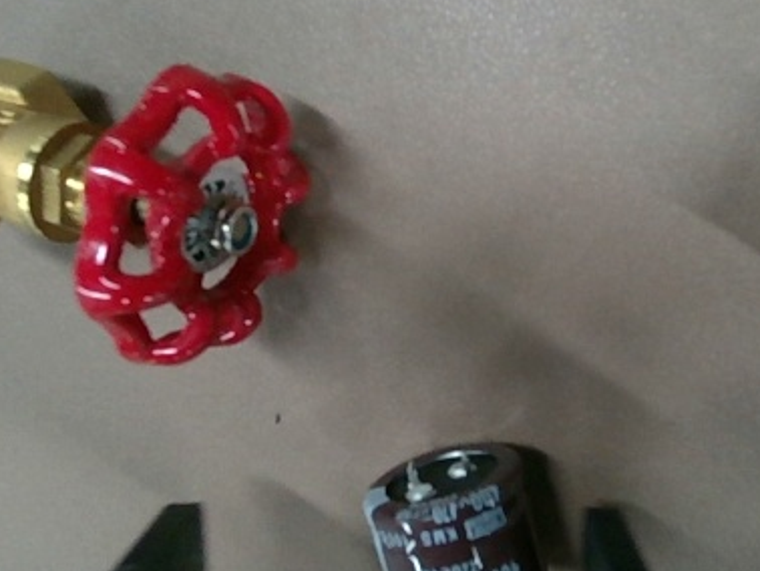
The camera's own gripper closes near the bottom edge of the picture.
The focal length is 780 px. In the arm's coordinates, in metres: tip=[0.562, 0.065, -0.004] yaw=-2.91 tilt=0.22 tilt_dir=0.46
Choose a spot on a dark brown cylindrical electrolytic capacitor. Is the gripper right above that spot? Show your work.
Dark brown cylindrical electrolytic capacitor: at (463, 567)
Spot straight below the gripper: (395, 553)
Offset right in the image: about 0.021 m
Offset up in the image: about 0.014 m
Image right, in the arm's axes = (cos(yaw), sin(yaw)) = (cos(-2.91), sin(-2.91)) = (-0.973, -0.230)
Image up, in the arm's axes = (-sin(yaw), cos(yaw)) = (0.230, -0.973)
Move = offset right * image right + offset up * image up = 0.021 * (-0.973, -0.230) + 0.014 * (0.230, -0.973) = (-0.017, -0.018) m
Target = tip + move = (0.562, 0.065) + (-0.017, -0.018) = (0.545, 0.047) m
Length of the move = sqrt((-0.017)^2 + (-0.018)^2) = 0.025 m
Lined up (within 0.02 m)? 0.025 >= 0.02, so no
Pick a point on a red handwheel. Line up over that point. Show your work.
Red handwheel: at (204, 208)
Spot straight below the gripper: (395, 553)
Offset right in the image: about -0.021 m
Offset up in the image: about 0.077 m
Image right, in the arm's axes = (cos(yaw), sin(yaw)) = (cos(-2.91), sin(-2.91)) = (-0.973, -0.230)
Image up, in the arm's axes = (-sin(yaw), cos(yaw)) = (0.230, -0.973)
Move = offset right * image right + offset up * image up = -0.021 * (-0.973, -0.230) + 0.077 * (0.230, -0.973) = (0.038, -0.070) m
Target = tip + move = (0.562, 0.065) + (0.038, -0.070) = (0.600, -0.005) m
Length of the move = sqrt(0.038^2 + (-0.070)^2) = 0.080 m
Lined up to begin with (within 0.02 m)? 0.080 >= 0.02, so no
